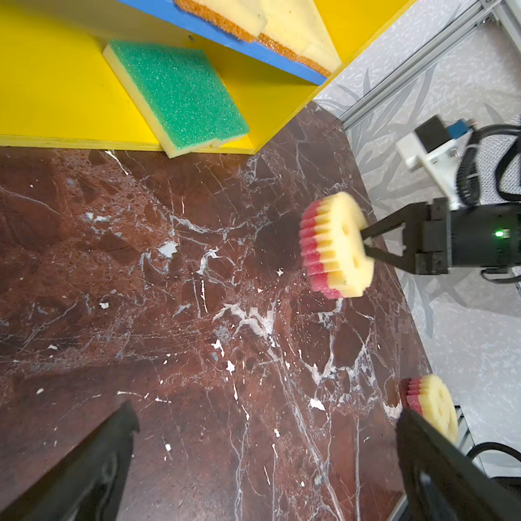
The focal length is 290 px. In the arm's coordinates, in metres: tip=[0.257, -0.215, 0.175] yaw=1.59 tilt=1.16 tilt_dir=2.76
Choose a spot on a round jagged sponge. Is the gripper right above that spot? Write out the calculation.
Round jagged sponge: at (336, 263)
Going straight down, the gripper lands at: (95, 440)
Offset right in the picture ≈ 0.149 m
Offset up in the picture ≈ 0.138 m
Picture right, in the arm's axes = (cos(yaw), sin(yaw)) = (cos(1.59), sin(1.59)) = (-0.019, 1.000)
Picture up, in the arm's axes = (-sin(yaw), cos(yaw)) = (-1.000, -0.019)
Move = offset right × picture right + offset up × picture up = 0.149 × (-0.019, 1.000) + 0.138 × (-1.000, -0.019) = (-0.141, 0.146) m
Target = tip + move = (0.257, -0.215) + (-0.141, 0.146) = (0.116, -0.069) m
Length of the move = √((-0.141)² + 0.146²) = 0.203 m
Lined up (within 0.02 m)? 0.203 ≥ 0.02, so no
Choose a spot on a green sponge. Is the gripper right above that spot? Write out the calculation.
Green sponge: at (171, 82)
Going straight down, the gripper lands at: (95, 440)
Offset right in the picture ≈ -0.020 m, ignoring height (the point only appears right of the landing spot because of the viewpoint)
Offset up in the picture ≈ 0.319 m
Picture right, in the arm's axes = (cos(yaw), sin(yaw)) = (cos(1.59), sin(1.59)) = (-0.019, 1.000)
Picture up, in the arm's axes = (-sin(yaw), cos(yaw)) = (-1.000, -0.019)
Move = offset right × picture right + offset up × picture up = -0.020 × (-0.019, 1.000) + 0.319 × (-1.000, -0.019) = (-0.319, -0.026) m
Target = tip + move = (0.257, -0.215) + (-0.319, -0.026) = (-0.062, -0.241) m
Length of the move = √((-0.319)² + (-0.026)²) = 0.320 m
Lined up (within 0.02 m)? 0.320 ≥ 0.02, so no
